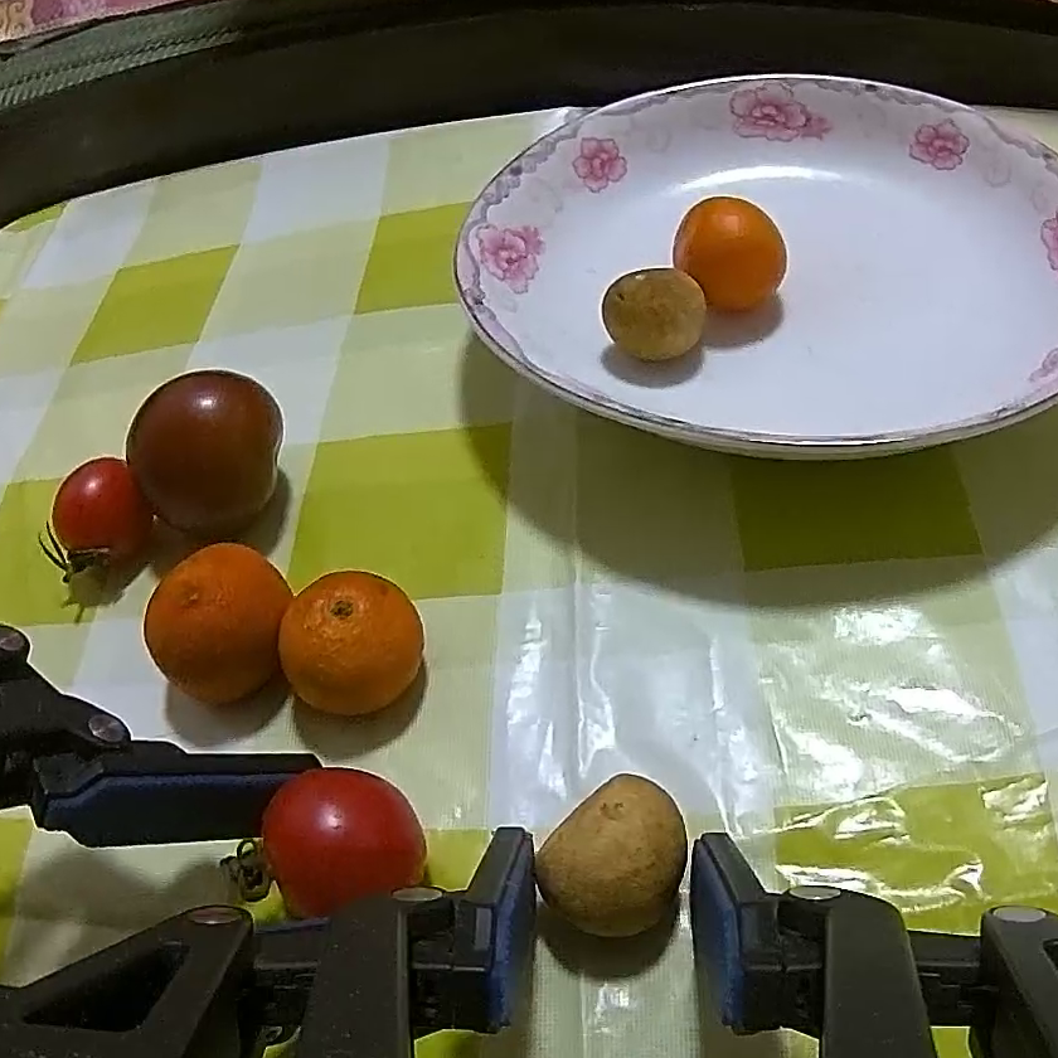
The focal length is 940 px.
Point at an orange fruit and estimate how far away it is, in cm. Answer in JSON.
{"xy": [349, 640], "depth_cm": 18.1}
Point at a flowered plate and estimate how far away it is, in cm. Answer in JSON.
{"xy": [957, 287], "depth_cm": 24.2}
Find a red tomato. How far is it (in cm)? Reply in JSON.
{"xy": [341, 839], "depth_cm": 15.4}
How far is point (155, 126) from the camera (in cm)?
33.3
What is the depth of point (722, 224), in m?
0.230
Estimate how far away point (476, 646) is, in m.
0.203
